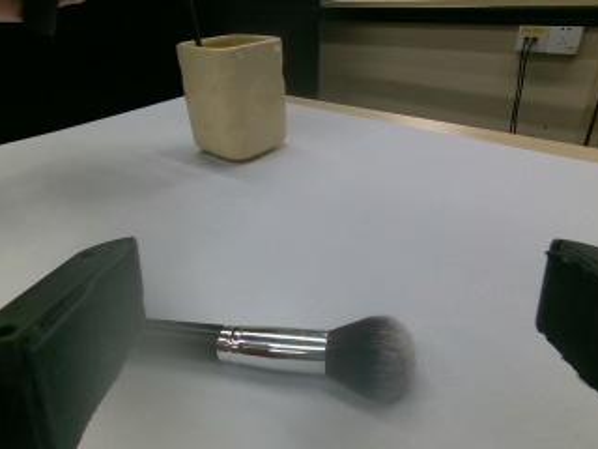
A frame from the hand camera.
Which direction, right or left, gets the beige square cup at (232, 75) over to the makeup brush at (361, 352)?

right

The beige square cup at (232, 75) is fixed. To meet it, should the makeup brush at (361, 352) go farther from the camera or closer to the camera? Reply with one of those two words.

farther

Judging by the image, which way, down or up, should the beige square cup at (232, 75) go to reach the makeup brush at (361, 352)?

down

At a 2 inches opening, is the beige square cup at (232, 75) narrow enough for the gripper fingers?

no

